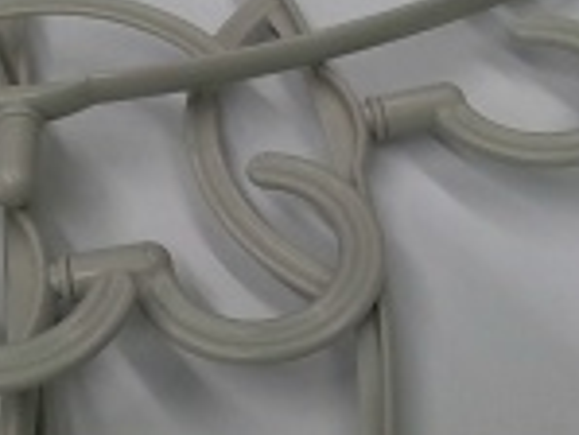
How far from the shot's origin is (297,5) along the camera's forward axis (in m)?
0.296

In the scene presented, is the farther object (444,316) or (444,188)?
(444,188)

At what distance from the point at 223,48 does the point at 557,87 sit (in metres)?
0.107

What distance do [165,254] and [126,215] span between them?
32 mm

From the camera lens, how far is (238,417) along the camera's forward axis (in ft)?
0.697

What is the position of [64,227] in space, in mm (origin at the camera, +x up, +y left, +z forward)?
(-3, 66, 241)

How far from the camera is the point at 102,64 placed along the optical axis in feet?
0.909

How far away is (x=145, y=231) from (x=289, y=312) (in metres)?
0.048

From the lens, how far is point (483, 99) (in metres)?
0.274

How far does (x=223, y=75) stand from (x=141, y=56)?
0.036m

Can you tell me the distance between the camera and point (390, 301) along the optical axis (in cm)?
22.8

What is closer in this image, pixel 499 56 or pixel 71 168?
pixel 71 168

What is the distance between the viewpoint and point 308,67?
0.272 m

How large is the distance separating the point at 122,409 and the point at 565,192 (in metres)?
0.141

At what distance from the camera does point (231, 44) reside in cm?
27.7

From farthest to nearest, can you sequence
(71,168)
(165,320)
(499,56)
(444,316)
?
(499,56) > (71,168) > (444,316) > (165,320)

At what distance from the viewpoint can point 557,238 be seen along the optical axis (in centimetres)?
24.6

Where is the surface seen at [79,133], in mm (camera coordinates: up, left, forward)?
(26, 66, 260)

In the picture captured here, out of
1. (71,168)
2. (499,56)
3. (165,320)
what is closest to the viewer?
(165,320)

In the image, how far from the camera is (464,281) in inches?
9.34

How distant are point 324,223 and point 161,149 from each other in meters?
0.056

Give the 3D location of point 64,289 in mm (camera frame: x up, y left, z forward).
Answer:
(-19, 60, 220)
